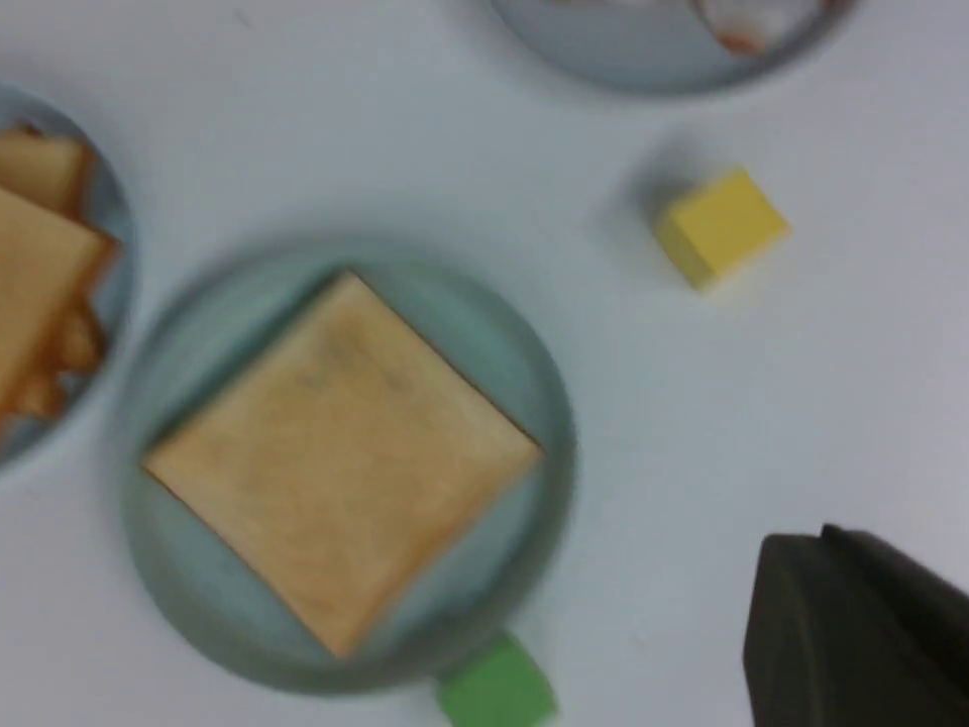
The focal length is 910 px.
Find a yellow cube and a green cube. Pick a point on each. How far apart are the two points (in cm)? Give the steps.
Yellow cube: at (720, 226), depth ≈ 35.6 cm
Green cube: at (497, 692), depth ≈ 33.8 cm
Gap in the image plane ≈ 19.6 cm
Depth gap = 35.6 - 33.8 = 1.8 cm
Total distance = √(gap in the image plane² + depth gap²) = √(19.6² + 1.8²) = 19.7 cm
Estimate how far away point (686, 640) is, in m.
0.373
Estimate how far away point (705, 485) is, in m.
0.379
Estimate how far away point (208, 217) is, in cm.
39.4
